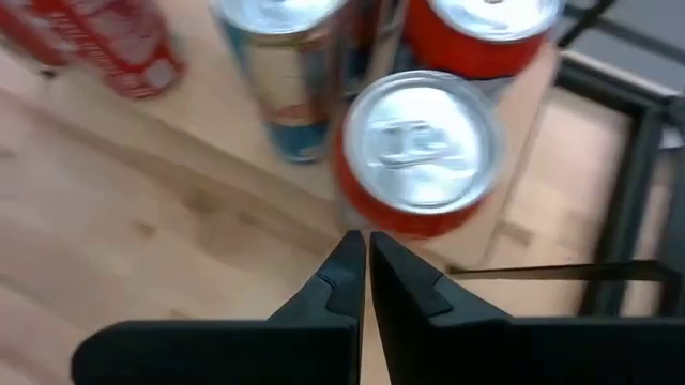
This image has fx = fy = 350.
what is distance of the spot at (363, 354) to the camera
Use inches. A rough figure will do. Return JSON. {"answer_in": 10}
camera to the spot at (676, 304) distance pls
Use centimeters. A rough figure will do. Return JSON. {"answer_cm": 25}
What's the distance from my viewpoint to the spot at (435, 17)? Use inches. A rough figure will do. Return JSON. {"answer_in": 6}
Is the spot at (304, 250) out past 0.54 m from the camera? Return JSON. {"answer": false}
